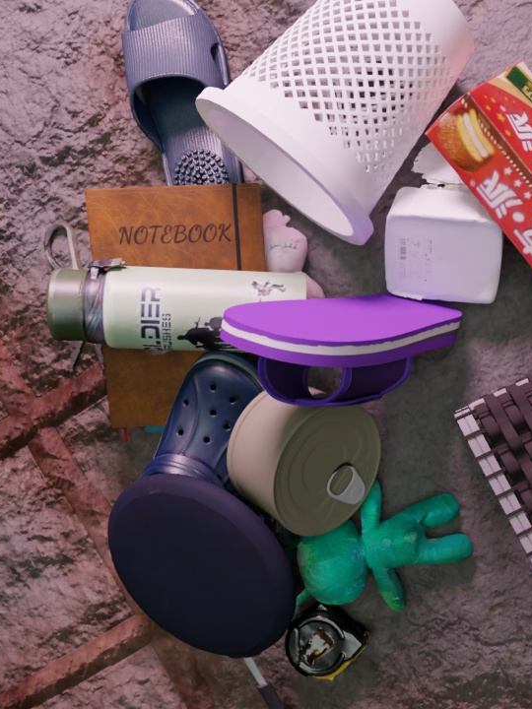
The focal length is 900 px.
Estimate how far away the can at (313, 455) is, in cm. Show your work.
Opposite edges: (226, 462), (381, 462)
Real size across the view ≈ 14.3 cm
Size in the image = 381 - 226 = 155 px
Distance from the camera = focal length × real size / size in the image = 900 × 14.3 / 155 = 83.0 cm
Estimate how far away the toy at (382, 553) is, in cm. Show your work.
Opposite edges: (298, 606), (449, 493)
Real size across the view ≈ 18.1 cm
Size in the image = √((449 - 298)² + (606 - 493)²) = 189 px
Distance from the camera = focal length × real size / size in the image = 900 × 18.1 / 189 = 86.2 cm
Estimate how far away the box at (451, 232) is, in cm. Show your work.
Opposite edges: (432, 142), (432, 300)
Real size across the view ≈ 15.0 cm
Size in the image = 300 - 142 = 158 px
Distance from the camera = focal length × real size / size in the image = 900 × 15.0 / 158 = 85.4 cm
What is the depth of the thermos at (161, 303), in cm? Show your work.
Opposite edges: (48, 283), (307, 296)
Real size across the view ≈ 23.6 cm
Size in the image = √((307 - 48)² + (296 - 283)²) = 259 px
Distance from the camera = focal length × real size / size in the image = 900 × 23.6 / 259 = 82.0 cm
